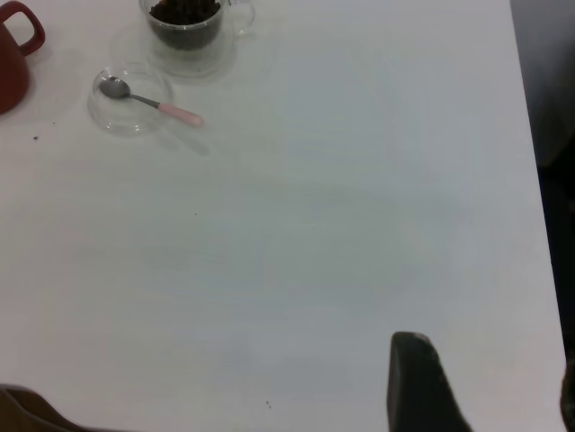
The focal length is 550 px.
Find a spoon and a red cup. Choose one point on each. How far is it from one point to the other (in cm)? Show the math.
Spoon: at (114, 87), depth ≈ 57.8 cm
Red cup: at (14, 74), depth ≈ 54.6 cm
Offset across the image ≈ 8.8 cm
Depth offset = 57.8 − 54.6 = 3.2 cm
Distance = √(offset across the image² + depth offset²) = √(8.8² + 3.2²) = 9.4 cm
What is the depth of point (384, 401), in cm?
44.8
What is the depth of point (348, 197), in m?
0.538
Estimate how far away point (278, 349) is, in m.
0.463
